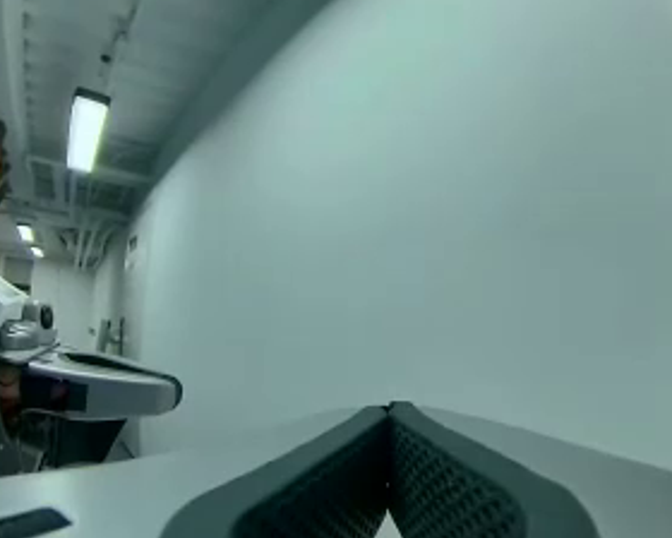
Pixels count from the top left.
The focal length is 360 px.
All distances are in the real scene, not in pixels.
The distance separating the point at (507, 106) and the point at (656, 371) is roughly 17 inches.
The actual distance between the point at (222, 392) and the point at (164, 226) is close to 52 inches.
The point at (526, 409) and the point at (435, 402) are 6 inches apart.
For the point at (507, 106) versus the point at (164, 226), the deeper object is the point at (164, 226).
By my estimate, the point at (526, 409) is 18 inches from the camera.
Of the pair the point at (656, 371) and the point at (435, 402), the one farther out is the point at (435, 402).
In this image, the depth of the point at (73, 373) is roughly 8 inches.
